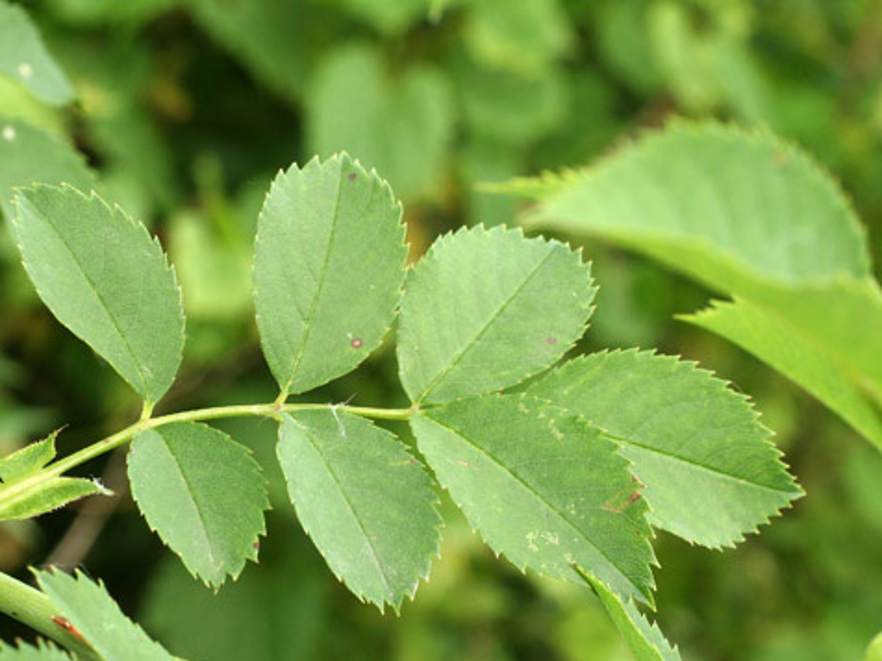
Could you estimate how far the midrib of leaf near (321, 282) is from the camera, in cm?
19.5
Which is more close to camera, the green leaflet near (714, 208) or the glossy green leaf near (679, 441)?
green leaflet
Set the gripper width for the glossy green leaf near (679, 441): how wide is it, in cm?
1.4
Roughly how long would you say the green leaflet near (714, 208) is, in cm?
2.6
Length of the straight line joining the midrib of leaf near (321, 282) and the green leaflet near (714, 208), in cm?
6.0
